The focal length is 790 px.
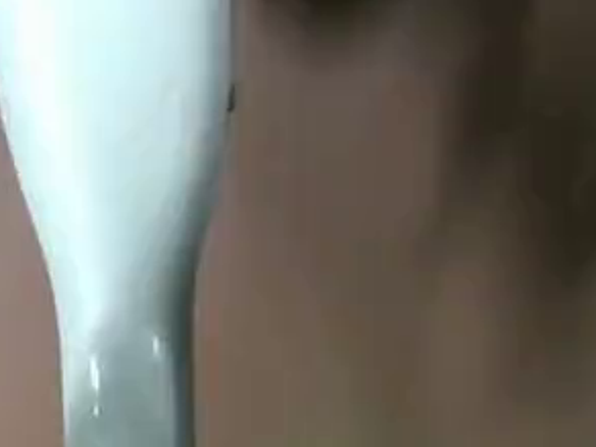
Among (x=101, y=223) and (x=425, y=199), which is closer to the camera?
(x=101, y=223)

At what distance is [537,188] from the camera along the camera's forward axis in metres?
0.245

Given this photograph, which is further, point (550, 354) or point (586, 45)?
point (550, 354)

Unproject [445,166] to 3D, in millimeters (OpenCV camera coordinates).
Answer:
(42, -16, 241)

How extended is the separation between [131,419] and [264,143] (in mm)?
130

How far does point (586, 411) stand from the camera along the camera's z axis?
29.4 centimetres

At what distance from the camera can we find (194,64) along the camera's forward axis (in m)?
0.112

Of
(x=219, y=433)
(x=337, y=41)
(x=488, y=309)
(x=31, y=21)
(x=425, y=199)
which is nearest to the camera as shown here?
(x=31, y=21)

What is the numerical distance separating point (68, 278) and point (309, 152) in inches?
5.07

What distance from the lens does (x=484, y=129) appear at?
9.25 inches

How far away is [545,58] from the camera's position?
22.4 cm

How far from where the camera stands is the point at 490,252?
0.844 feet

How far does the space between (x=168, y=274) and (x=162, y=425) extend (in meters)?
0.024

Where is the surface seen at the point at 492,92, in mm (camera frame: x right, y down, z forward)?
(52, -35, 229)

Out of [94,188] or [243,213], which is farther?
[243,213]

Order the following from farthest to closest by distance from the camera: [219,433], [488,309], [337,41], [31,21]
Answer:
[219,433] > [488,309] > [337,41] > [31,21]

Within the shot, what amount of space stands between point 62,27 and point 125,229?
30 mm

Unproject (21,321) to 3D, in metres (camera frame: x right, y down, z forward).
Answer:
(-0.099, 0.035, 0.272)

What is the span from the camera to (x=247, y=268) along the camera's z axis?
0.260 m

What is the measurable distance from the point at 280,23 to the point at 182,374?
12.3 centimetres

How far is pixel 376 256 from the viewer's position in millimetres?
258

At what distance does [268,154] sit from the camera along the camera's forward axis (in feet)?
0.781
